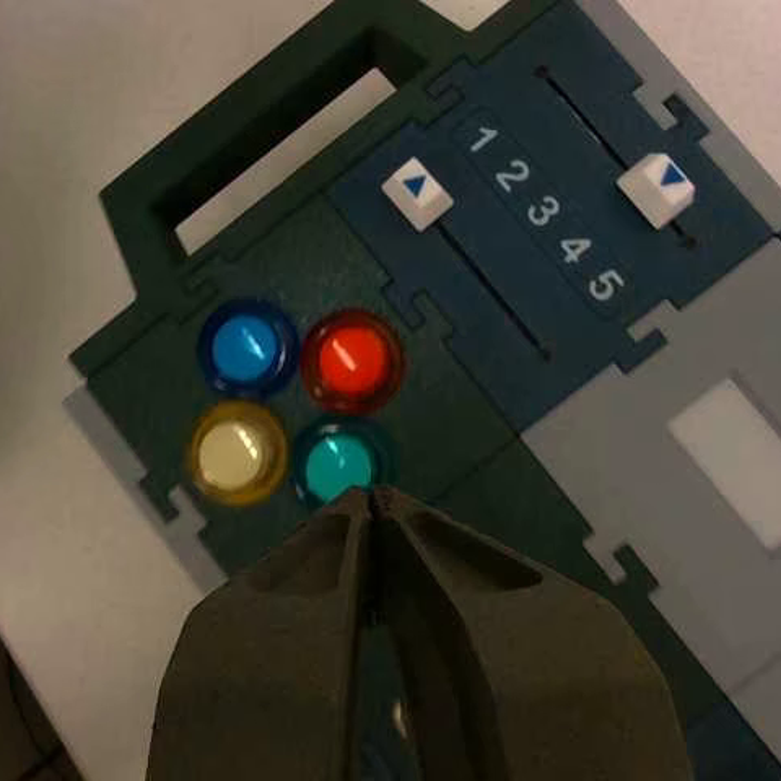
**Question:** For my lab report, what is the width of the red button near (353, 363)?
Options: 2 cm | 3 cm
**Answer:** 3 cm

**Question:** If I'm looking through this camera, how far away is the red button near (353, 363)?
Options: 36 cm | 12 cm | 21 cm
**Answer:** 21 cm

